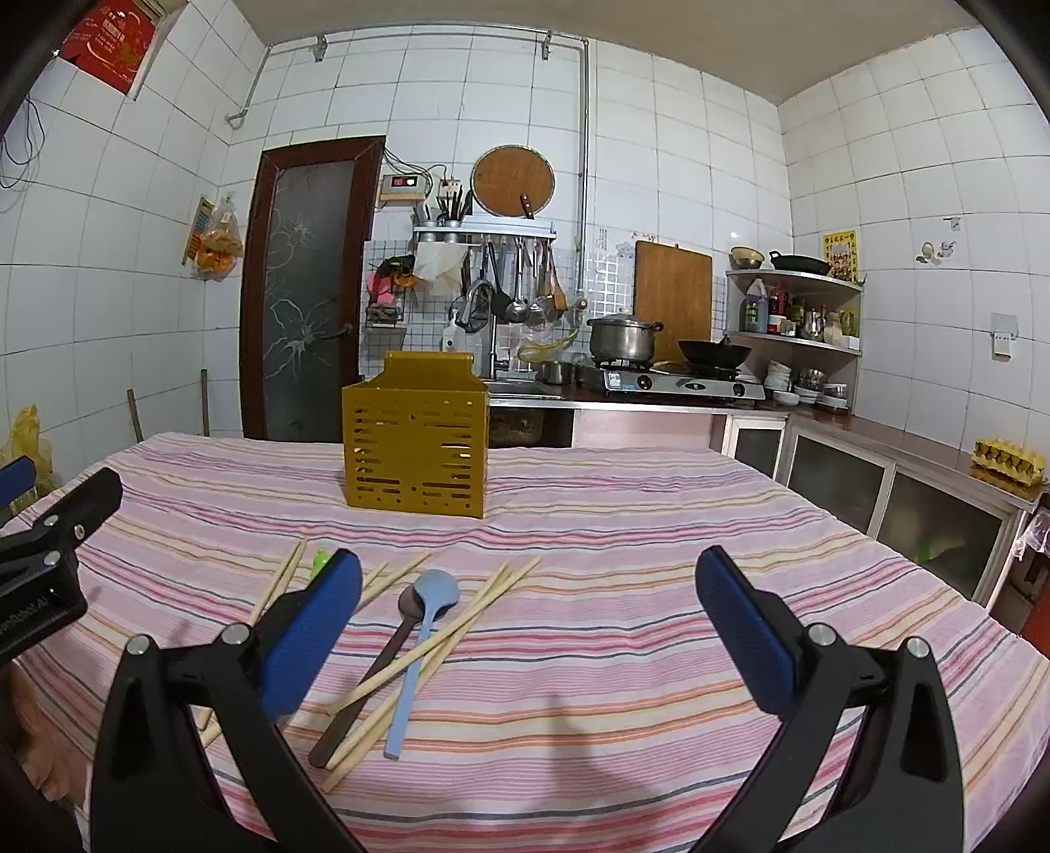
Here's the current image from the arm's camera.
| the steel pot at column 617, row 336 real width | 16.4 cm |
| farthest of the light blue spoon and the steel pot at column 617, row 336 | the steel pot |
